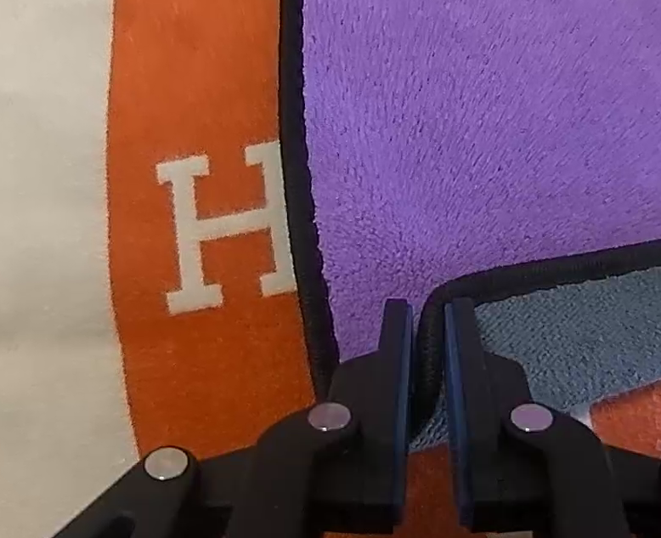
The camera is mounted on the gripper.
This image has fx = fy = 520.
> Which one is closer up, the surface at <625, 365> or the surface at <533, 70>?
the surface at <625, 365>
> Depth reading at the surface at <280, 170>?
approx. 0.155 metres
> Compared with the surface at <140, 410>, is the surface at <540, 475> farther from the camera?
no
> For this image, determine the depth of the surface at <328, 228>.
approx. 0.147 metres
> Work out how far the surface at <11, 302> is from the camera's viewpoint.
approx. 0.148 metres
